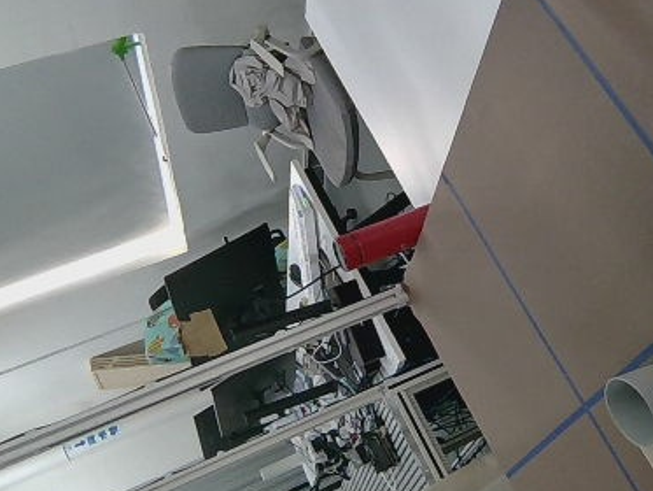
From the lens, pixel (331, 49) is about one hundred seventy-seven centimetres away.
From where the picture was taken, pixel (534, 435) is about one hundred twenty-three centimetres away.
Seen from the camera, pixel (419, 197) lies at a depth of one hundred fifty-nine centimetres.
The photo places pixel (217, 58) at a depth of three hundred one centimetres.
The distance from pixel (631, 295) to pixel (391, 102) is eighty centimetres.
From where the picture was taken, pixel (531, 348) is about one hundred fourteen centimetres away.
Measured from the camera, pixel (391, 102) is one hundred fifty-six centimetres away.
